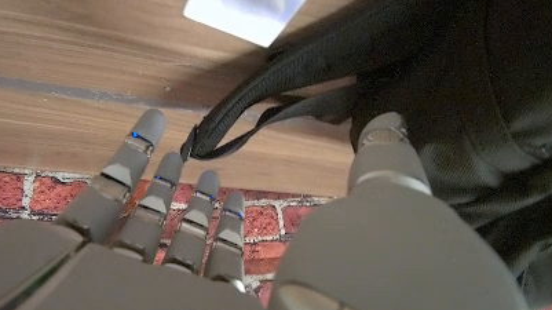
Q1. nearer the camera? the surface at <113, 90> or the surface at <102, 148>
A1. surface at <113, 90>

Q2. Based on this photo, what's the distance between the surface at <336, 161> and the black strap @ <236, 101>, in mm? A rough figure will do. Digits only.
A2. 267

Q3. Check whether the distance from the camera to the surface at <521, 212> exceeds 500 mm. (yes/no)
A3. No.

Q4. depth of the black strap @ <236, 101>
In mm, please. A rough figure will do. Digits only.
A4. 264

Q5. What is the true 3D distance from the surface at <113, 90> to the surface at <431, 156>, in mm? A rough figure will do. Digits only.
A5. 277

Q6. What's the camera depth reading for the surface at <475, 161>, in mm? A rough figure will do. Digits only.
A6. 198

